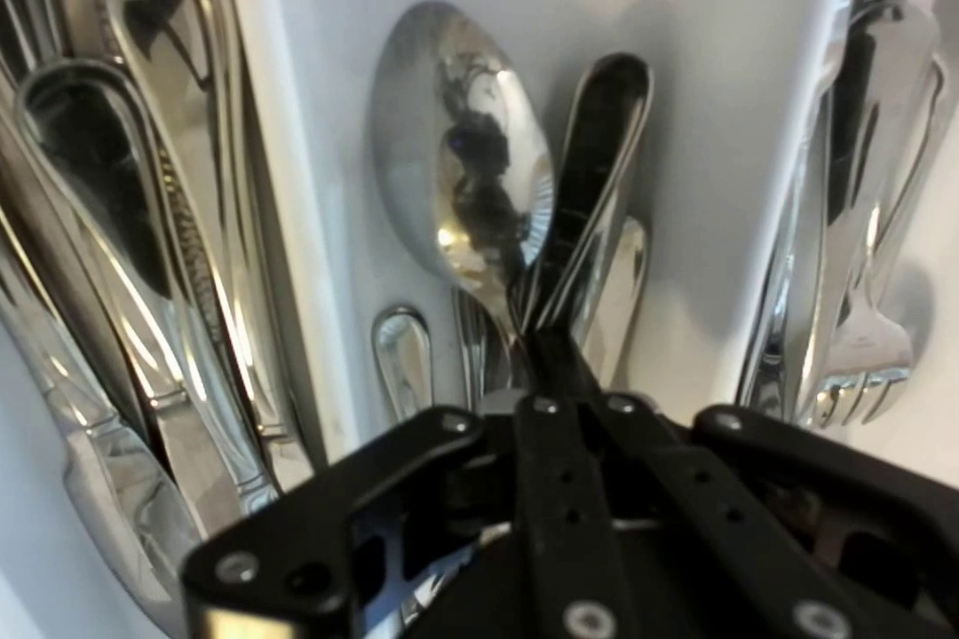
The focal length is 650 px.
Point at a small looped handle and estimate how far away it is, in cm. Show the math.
Location: (404, 358)
Endpoints: (378, 365), (431, 360)
Size in the image = √((431 - 378)² + (365 - 360)²) = 53 px
Physical size ≈ 1.5 cm
Depth = focal length × physical size / size in the image = 650 × 1.5 / 53 = 18.4 cm
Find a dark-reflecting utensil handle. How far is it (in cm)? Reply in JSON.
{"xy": [605, 114], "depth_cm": 14.2}
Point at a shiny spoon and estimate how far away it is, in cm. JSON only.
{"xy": [472, 151], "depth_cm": 14.0}
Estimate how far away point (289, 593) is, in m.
0.086
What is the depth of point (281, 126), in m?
0.119
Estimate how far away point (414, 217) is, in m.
0.147
